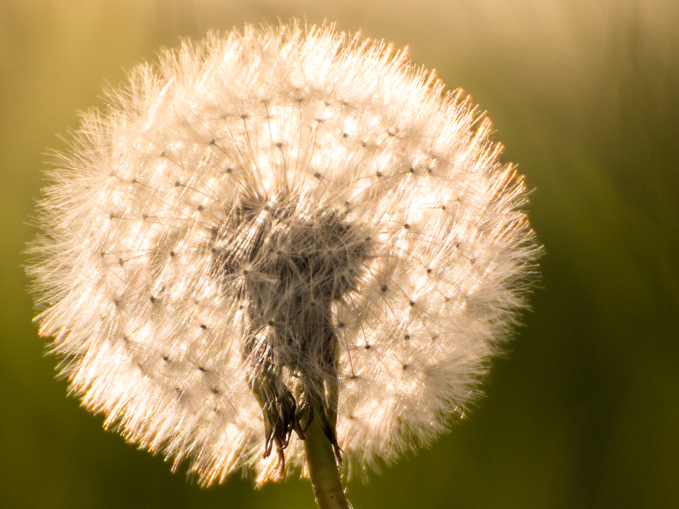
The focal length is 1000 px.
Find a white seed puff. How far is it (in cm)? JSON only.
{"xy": [280, 253], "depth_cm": 8.4}
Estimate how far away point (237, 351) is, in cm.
8.7
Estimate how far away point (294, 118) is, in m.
0.087
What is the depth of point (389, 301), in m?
0.088
